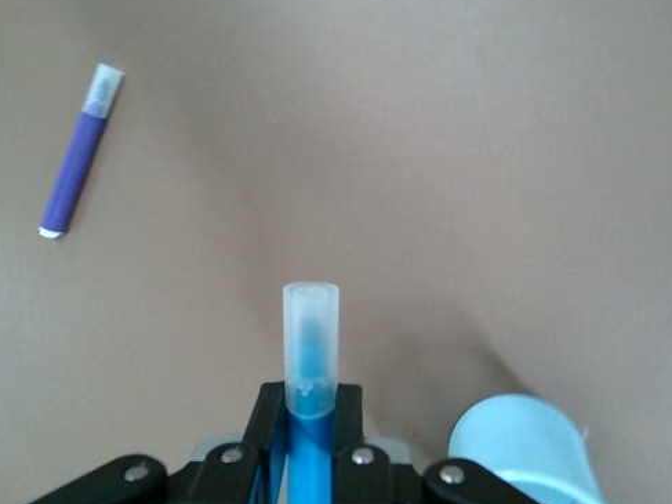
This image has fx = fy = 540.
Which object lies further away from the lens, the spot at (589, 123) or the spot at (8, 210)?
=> The spot at (8, 210).
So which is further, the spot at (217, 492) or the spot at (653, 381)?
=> The spot at (653, 381).
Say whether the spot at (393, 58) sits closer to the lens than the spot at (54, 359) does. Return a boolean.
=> True
